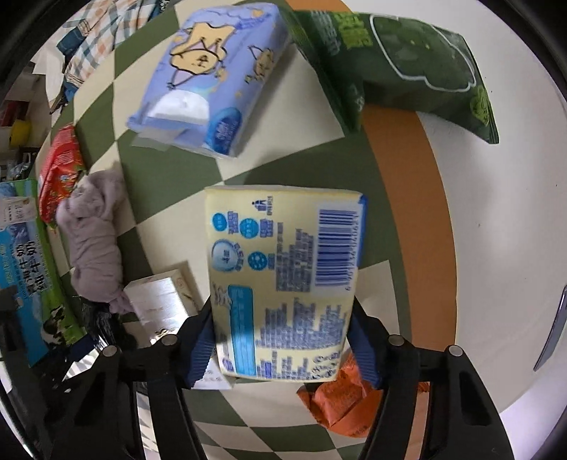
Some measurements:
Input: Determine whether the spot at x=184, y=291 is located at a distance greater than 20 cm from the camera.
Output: no
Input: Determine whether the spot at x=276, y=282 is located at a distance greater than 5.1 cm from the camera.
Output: yes
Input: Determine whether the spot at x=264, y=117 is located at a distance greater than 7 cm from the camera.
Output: yes
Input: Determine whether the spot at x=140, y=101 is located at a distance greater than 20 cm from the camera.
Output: no
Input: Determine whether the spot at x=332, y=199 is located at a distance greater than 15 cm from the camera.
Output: no
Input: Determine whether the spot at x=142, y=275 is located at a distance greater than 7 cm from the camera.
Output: yes
